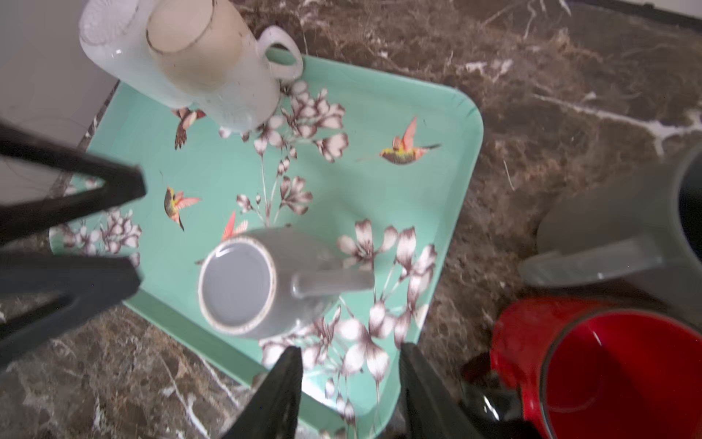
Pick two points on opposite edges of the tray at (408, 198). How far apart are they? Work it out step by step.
Actual span ≈ 31.0 cm
Opposite edges: (209, 360), (310, 57)
Apparent span = √((310 - 209)² + (360 - 57)²) = 319 px
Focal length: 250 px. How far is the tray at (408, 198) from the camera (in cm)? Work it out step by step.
Depth = focal length × actual span / apparent span = 250 × 31.0 / 319 = 24.3 cm
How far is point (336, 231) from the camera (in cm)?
24.4
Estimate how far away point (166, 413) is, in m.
0.250
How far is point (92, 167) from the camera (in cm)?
11.1
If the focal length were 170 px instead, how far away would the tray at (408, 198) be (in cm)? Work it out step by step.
Depth = focal length × actual span / apparent span = 170 × 31.0 / 319 = 16.5 cm
